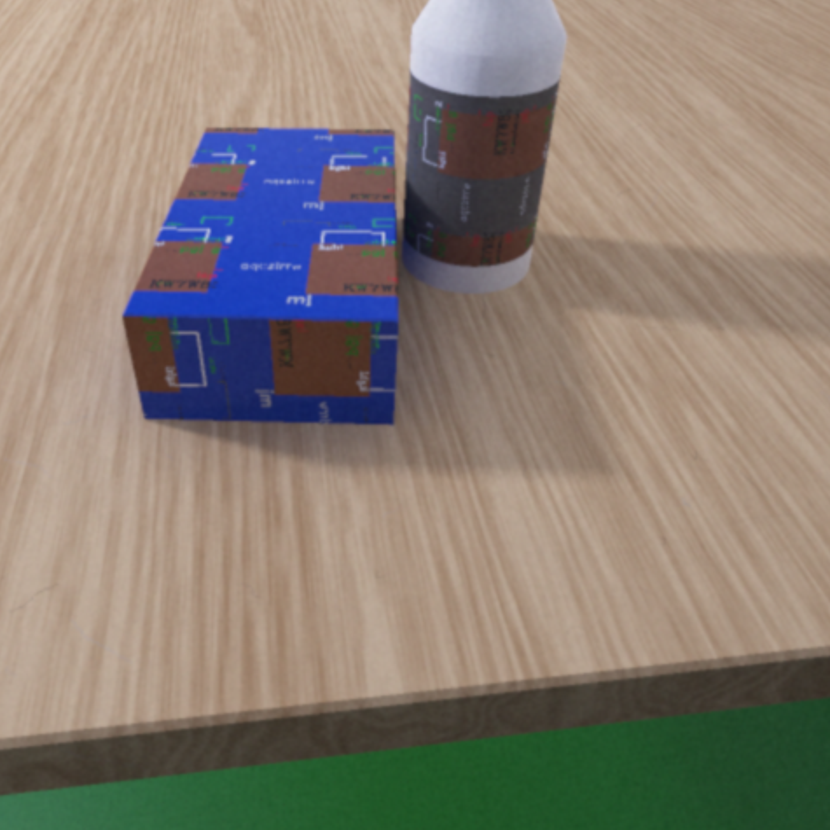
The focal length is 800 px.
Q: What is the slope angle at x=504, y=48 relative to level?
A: 60 degrees.
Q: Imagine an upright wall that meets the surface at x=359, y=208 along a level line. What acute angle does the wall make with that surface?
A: 90 degrees.
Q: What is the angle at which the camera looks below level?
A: 43 degrees.
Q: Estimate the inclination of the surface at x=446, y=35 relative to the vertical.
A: 31 degrees.
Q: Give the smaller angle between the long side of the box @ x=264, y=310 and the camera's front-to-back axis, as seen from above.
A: 4 degrees.
